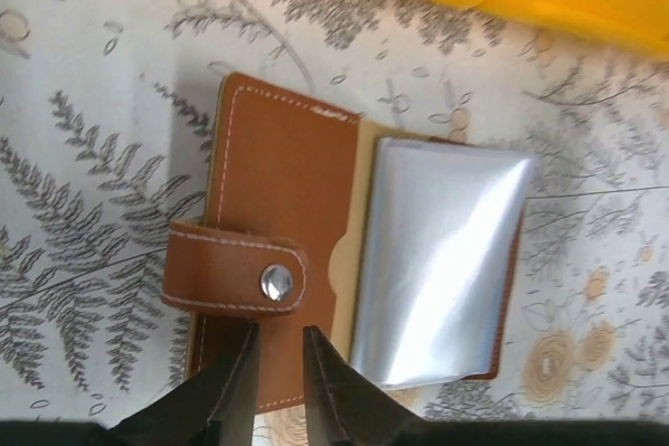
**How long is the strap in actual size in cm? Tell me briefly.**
close to 3.9 cm

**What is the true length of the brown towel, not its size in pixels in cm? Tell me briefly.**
I don't see any brown towel in this image.

